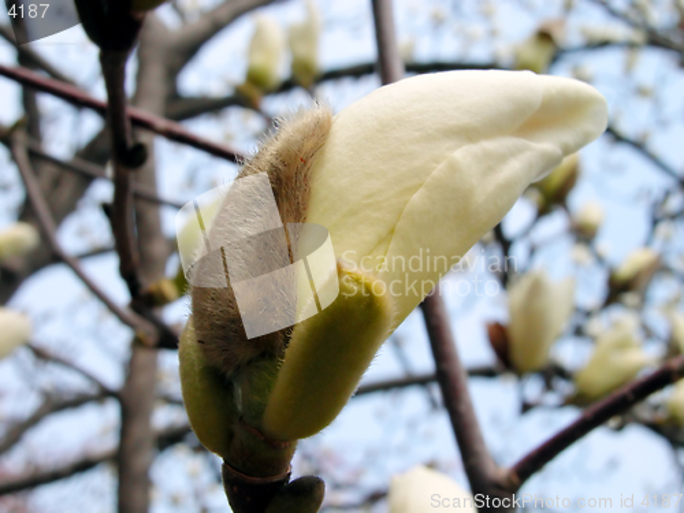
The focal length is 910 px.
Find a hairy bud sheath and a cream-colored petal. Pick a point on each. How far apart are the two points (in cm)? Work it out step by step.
Hairy bud sheath: at (290, 208), depth: about 11.0 cm
Cream-colored petal: at (443, 162), depth: about 11.0 cm
Difference across the image: about 1.9 cm
Depth difference = 11.0 - 11.0 = 0.0 cm
Straight-line distance = sqrt(difference across the image^2 + depth difference^2) = sqrt(1.9^2 + 0.0^2) = 1.9 cm
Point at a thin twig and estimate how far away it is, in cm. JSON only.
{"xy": [122, 167], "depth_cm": 16.3}
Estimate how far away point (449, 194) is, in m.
0.109
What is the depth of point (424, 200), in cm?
10.9
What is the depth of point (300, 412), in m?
0.107
